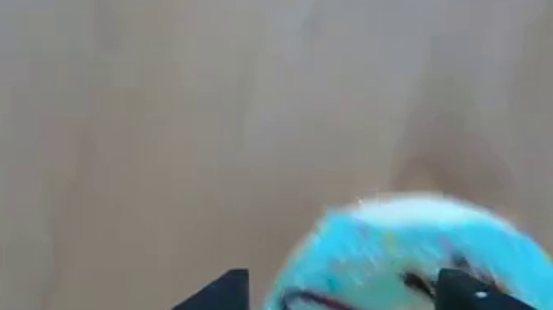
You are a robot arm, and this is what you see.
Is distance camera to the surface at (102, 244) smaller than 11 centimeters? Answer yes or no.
No
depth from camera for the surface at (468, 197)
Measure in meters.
Around 0.147 meters
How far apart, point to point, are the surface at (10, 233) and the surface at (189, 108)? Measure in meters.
Around 0.068 meters
